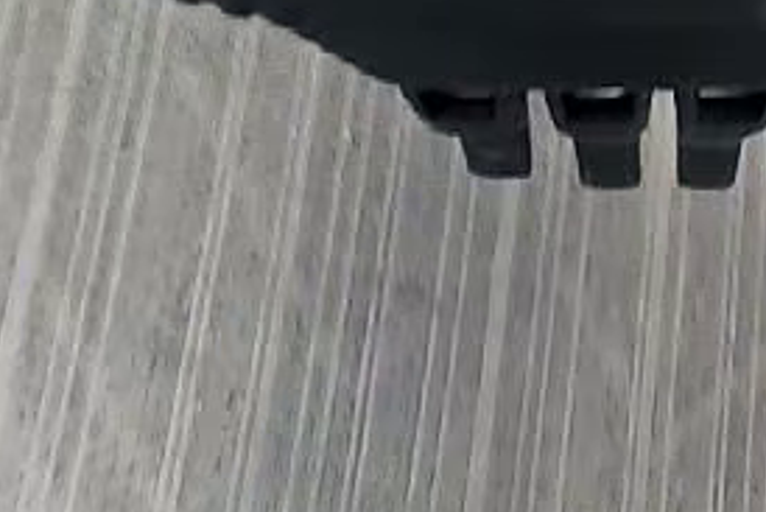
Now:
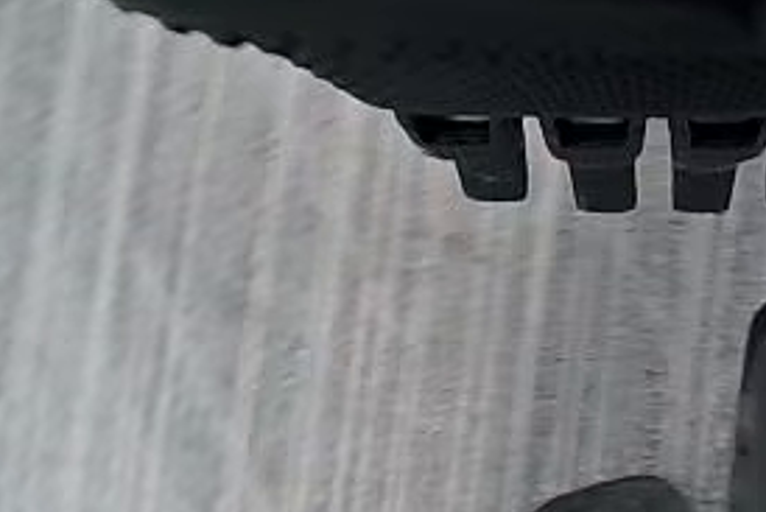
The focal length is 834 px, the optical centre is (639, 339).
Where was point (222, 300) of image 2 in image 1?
[149, 349]
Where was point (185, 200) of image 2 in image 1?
[112, 240]
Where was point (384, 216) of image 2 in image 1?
[334, 263]
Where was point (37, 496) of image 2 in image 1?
out of view
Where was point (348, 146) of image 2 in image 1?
[296, 191]
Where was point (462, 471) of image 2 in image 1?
out of view
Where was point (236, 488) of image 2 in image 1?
out of view
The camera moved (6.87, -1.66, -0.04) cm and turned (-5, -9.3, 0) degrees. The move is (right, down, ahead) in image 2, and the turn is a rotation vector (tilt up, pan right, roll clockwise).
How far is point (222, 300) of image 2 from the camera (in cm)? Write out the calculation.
Same point in image 1: (149, 349)
Lens distortion: small
Without the rotation = (149, 349) rotated by (5, 9.3, 0) degrees = (316, 278)
Disparity in x = 316 − 222 = 94 px
Pixels from centre = 316 − 639 = -323 px
Depth = (focal length × move right − pixels from centre × move ahead) / disparity = (834 × 6.87 − (-323) × (-0.04)) / 94 = (5729.58 − 12.92) / 94 = 5716.66 / 94 = 60.8 cm
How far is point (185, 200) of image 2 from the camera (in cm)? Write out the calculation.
Same point in image 1: (112, 240)
Lens distortion: small
Without the rotation = (112, 240) rotated by (5, 9.3, 0) degrees = (280, 176)
Disparity in x = 280 − 185 = 95 px
Pixels from centre = 280 − 639 = -359 px
Depth = (focal length × move right − pixels from centre × move ahead) / disparity = (834 × 6.87 − (-359) × (-0.04)) / 95 = (5729.58 − 14.36) / 95 = 5715.22 / 95 = 60.2 cm
